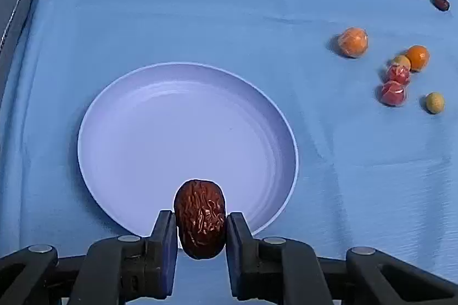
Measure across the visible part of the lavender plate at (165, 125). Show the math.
Actual size ≈ 20.2 cm
Opposite edges: (77, 151), (296, 145)
Apparent size = √((296 − 77)² + (151 − 145)²) = 219 px
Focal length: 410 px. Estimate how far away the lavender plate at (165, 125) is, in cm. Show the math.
Depth = focal length × actual size / apparent size = 410 × 20.2 / 219 = 37.8 cm
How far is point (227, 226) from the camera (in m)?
0.14
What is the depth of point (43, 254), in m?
0.09
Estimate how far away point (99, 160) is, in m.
0.36
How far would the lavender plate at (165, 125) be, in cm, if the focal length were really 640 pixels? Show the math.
Depth = focal length × actual size / apparent size = 640 × 20.2 / 219 = 59.0 cm
